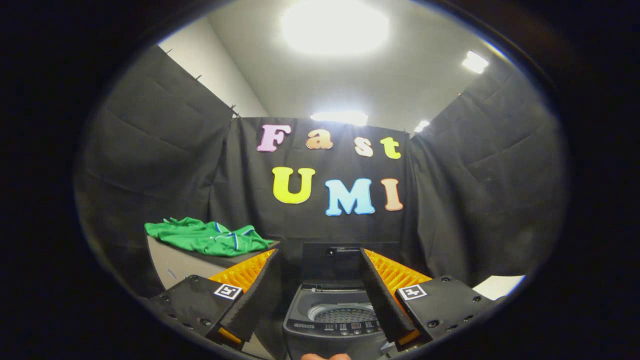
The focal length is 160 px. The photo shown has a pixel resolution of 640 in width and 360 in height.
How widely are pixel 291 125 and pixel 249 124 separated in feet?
1.305

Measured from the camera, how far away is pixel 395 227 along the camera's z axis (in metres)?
1.099

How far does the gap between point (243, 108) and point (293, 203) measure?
1826mm

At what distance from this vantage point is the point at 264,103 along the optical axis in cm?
244.9

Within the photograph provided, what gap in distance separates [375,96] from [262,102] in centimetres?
196.5

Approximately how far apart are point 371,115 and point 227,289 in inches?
128.62

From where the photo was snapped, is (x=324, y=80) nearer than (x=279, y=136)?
No

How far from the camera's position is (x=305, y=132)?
4.570 ft

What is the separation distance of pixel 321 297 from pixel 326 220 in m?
0.666

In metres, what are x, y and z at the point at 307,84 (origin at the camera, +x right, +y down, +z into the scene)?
(-0.246, -1.824, 2.066)

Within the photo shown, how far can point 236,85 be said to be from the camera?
1548mm

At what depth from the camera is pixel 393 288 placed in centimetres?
7.4

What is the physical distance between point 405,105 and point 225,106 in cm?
274.8

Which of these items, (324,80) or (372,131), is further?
(324,80)

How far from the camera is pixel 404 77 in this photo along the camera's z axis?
1.660 m

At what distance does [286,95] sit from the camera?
2299 millimetres

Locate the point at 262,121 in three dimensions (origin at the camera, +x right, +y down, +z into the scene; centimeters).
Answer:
(-57.2, -69.8, 134.0)

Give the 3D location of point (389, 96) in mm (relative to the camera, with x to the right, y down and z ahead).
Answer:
(1090, -1718, 2164)

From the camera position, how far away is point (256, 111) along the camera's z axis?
2.280 m

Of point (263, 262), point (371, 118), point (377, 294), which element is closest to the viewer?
point (377, 294)

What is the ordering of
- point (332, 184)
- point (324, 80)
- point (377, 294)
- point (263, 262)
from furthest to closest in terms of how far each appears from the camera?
point (324, 80), point (332, 184), point (263, 262), point (377, 294)

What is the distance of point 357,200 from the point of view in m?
1.148

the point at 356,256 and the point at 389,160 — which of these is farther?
the point at 389,160
